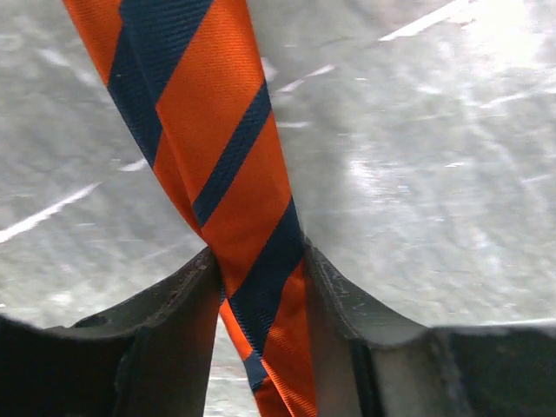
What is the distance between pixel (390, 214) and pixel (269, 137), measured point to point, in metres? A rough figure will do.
0.05 m or so.

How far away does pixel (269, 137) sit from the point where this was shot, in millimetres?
Its depth is about 123 mm.

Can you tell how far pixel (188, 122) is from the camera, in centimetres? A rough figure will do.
The depth is 12 cm.

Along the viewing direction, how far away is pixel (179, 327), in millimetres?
About 82 mm.

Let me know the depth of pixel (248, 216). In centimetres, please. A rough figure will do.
That's 13 cm.

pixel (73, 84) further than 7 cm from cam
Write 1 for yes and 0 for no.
1

